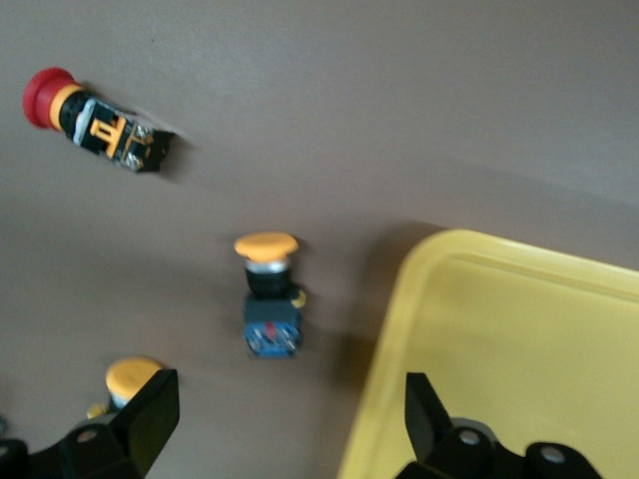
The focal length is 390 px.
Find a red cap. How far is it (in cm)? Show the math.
Location: (50, 80)
Opposite edges: (32, 123), (59, 68)
Size in pixels = √((59 − 32)² + (123 − 68)²) = 61 px
True size ≈ 3.5 cm
Distance = focal length × true size ÷ size in pixels = 390 × 3.5 ÷ 61 = 22.4 cm
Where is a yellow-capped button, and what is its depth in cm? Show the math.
Location: (270, 246)
Opposite edges: (236, 250), (297, 244)
Size in pixels = √((297 − 236)² + (250 − 244)²) = 61 px
True size ≈ 3.9 cm
Distance = focal length × true size ÷ size in pixels = 390 × 3.9 ÷ 61 = 24.9 cm
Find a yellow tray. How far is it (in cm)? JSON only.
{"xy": [520, 331], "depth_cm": 27.0}
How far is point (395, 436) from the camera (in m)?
0.290
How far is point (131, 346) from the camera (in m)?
0.283
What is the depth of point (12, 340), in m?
0.285
